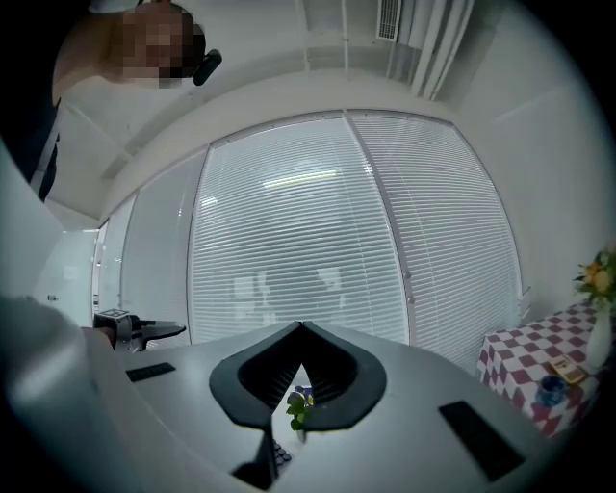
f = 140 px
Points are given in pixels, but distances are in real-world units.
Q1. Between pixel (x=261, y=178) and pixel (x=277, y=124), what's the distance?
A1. I'd say 49.4 centimetres.

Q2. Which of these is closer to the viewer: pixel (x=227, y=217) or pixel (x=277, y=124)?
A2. Pixel (x=227, y=217) is the nearer one.

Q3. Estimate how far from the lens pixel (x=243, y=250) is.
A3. It's 65.3 centimetres away.

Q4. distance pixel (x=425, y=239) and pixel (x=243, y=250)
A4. 85.1 centimetres

